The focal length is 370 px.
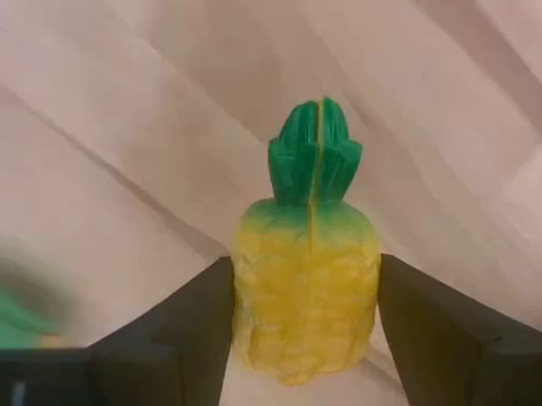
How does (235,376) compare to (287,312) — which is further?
(235,376)

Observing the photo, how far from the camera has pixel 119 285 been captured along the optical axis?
0.160 metres

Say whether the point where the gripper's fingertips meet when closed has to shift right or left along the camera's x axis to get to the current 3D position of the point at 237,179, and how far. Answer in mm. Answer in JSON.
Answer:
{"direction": "left", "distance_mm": 25}

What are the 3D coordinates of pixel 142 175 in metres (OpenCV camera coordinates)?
(-0.051, -0.011, 0.147)

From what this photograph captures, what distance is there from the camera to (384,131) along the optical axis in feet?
0.492

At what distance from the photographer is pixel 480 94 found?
0.149 meters

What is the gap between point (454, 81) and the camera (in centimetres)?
14.6

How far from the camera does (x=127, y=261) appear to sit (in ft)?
0.515

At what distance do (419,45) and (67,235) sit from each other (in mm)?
161

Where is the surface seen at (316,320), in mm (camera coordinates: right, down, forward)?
(12, 31, 96)

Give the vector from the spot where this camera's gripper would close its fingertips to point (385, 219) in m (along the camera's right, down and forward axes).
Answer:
(0.039, -0.012, 0.052)

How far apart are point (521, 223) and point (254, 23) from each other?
148 mm

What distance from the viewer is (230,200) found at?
153 millimetres

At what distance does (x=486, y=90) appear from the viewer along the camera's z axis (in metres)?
0.148

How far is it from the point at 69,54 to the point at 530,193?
20.0cm

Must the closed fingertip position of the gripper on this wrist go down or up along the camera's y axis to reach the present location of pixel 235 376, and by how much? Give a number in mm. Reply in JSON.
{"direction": "down", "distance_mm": 66}

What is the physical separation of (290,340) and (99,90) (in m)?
0.112

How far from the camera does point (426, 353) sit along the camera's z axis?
76 millimetres

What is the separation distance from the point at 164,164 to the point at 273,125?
46 mm

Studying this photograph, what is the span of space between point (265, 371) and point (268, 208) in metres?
0.045

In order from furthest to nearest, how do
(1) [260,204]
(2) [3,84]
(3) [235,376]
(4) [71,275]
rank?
(3) [235,376], (4) [71,275], (2) [3,84], (1) [260,204]

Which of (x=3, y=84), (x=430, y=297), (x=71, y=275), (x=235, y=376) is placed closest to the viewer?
(x=430, y=297)

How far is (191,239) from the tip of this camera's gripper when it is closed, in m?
0.066

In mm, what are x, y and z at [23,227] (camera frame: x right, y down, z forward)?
(-101, 10, 149)

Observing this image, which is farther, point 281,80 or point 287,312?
point 281,80

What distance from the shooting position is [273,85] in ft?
0.463
